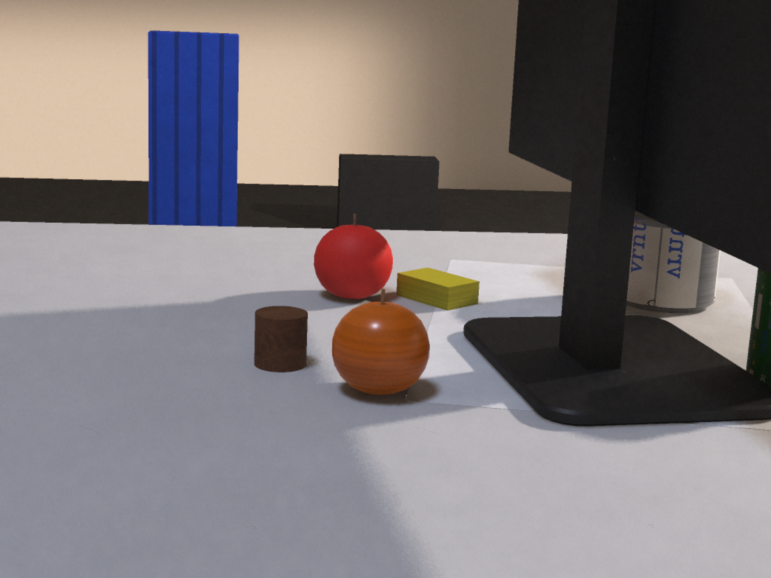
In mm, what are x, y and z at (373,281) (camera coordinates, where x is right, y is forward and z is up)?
(-10, 1013, 6)

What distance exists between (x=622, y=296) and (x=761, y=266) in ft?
0.580

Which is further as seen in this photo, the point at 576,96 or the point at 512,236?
the point at 512,236

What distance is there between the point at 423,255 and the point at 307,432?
510 millimetres

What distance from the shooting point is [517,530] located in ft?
1.989

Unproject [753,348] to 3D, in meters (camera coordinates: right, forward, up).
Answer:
(0.253, 0.844, -0.041)

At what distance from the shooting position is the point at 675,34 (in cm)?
75.7

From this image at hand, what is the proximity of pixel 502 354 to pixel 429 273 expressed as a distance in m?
0.204

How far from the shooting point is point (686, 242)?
101.4 centimetres

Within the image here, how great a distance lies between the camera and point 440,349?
2.960ft

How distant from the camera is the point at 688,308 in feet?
3.381

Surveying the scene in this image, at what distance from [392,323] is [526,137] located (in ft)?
1.060

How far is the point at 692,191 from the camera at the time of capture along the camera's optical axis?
2.414 ft

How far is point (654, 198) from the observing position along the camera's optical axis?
78.8 centimetres

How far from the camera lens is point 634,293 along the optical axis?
103.8 cm

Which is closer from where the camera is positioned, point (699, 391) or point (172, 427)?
point (172, 427)

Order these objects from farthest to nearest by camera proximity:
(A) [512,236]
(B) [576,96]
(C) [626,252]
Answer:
(A) [512,236] → (B) [576,96] → (C) [626,252]

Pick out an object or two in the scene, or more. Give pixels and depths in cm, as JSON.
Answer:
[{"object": "block", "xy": [437, 288], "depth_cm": 101.6}]
